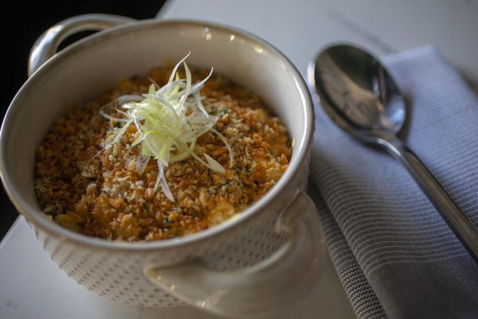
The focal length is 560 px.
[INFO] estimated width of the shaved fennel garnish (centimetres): 4.6
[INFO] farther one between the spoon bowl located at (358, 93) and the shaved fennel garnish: spoon bowl
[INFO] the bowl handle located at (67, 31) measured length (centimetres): 5.2
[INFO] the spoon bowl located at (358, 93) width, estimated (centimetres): 3.8
